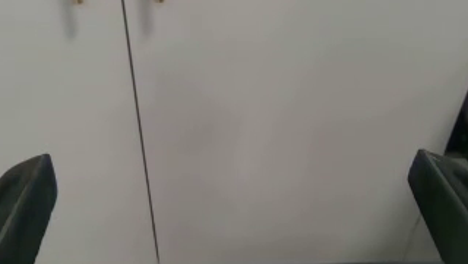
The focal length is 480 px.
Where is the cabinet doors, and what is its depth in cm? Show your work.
Pixel: (288, 69)
Endpoints: (141, 93), (464, 93)
Apparent size = 464 − 141 = 323 px
Physical size ≈ 38.5 cm
Distance = focal length × physical size / apparent size = 480 × 38.5 / 323 = 57.2 cm
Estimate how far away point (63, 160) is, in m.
0.616
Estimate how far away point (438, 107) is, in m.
0.578
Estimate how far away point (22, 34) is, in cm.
49.9
